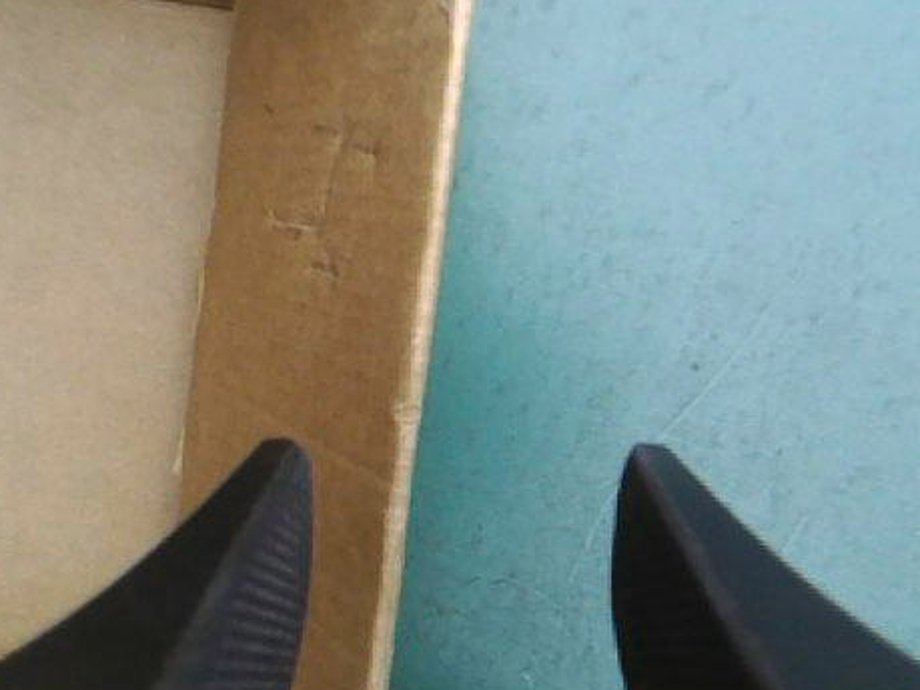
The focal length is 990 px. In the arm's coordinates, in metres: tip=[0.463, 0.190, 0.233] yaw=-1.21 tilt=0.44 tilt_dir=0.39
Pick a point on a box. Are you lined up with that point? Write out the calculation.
Box: pixel (137, 73)
Where the gripper would land: (461, 415)
Error right in the picture ≈ -0.086 m
Error up in the picture ≈ 0.087 m
Picture right, in the arm's axes = (cos(yaw), sin(yaw)) = (cos(-1.21), sin(-1.21)) = (0.353, -0.936)
Picture up, in the arm's axes = (-sin(yaw), cos(yaw)) = (0.936, 0.353)
Move = error right · picture right + error up · picture up = -0.086 · (0.353, -0.936) + 0.087 · (0.936, 0.353) = (0.051, 0.111) m
Target = tip + move = (0.463, 0.190) + (0.051, 0.111) = (0.514, 0.301) m
Length of the move = √(0.051² + 0.111²) = 0.122 m
Lined up (within 0.02 m)? 0.122 ≥ 0.02, so no
